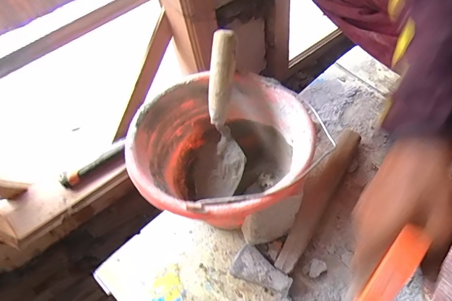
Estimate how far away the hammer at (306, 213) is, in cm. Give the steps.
Edge pixels: (346, 129), (266, 288)
Physical size parallel to the image plane: about 29.3 cm
Size in the image = sqrt((346 - 266)^2 + (288 - 129)^2) = 178 px
Focal length: about 330 px
Distance = focal length * physical size / size in the image = 330 * 29.3 / 178 = 54.3 cm
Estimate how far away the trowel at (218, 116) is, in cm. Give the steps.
Edge pixels: (223, 29), (230, 196)
Physical size parallel to the image plane: about 25.1 cm
Size in the image = sqrt((230 - 223)^2 + (196 - 29)^2) = 167 px
Distance = focal length * physical size / size in the image = 330 * 25.1 / 167 = 49.6 cm
